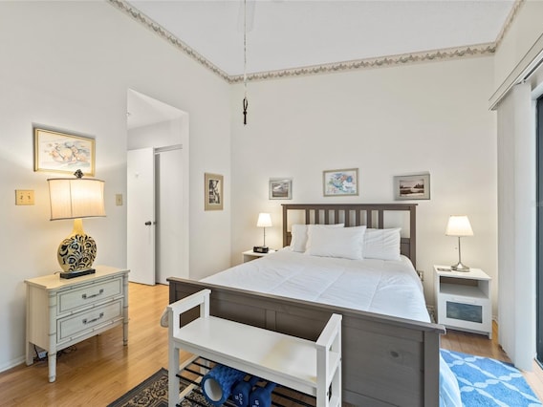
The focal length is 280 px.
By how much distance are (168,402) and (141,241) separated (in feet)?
9.68

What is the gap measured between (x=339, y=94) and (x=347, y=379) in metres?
3.31

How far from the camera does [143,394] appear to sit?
1715 millimetres

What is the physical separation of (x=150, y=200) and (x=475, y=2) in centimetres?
432

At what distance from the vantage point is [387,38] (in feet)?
10.3

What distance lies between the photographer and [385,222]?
11.4 feet

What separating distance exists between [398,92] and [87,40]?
11.0 ft

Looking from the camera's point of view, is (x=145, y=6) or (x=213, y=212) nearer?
(x=145, y=6)

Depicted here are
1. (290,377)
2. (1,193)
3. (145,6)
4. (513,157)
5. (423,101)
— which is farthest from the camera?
(423,101)

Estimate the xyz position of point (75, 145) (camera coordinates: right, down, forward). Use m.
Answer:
(-1.68, -0.49, 2.29)

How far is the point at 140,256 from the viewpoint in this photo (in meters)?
4.13

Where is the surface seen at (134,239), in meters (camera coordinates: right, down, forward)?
(-2.13, 0.56, 4.21)

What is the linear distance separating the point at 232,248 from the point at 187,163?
5.06 ft

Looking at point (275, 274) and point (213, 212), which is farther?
point (213, 212)

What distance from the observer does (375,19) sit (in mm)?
2804

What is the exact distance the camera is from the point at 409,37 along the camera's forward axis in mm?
3104

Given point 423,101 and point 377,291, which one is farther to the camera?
point 423,101

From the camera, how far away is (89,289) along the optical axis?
205 cm

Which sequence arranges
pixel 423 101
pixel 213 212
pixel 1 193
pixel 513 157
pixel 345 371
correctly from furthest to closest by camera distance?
pixel 213 212, pixel 423 101, pixel 513 157, pixel 1 193, pixel 345 371

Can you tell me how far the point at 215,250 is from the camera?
4.06m

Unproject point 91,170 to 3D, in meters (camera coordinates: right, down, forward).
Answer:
(-1.63, -0.30, 2.44)

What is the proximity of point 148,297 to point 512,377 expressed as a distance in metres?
3.60

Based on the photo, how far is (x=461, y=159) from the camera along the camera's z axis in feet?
10.6
